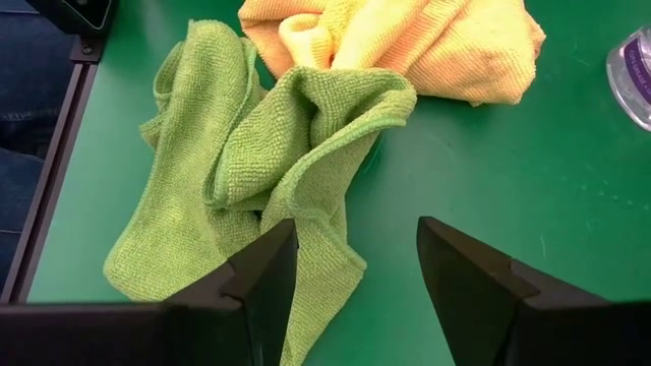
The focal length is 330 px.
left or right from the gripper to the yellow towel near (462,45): right
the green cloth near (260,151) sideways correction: left: 4.1 centimetres
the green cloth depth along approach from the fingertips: 6.0 centimetres
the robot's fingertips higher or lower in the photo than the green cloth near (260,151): lower
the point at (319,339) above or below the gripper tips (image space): below
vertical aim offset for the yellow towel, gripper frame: up: 6.3 centimetres
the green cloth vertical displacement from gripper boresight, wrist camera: up: 1.3 centimetres
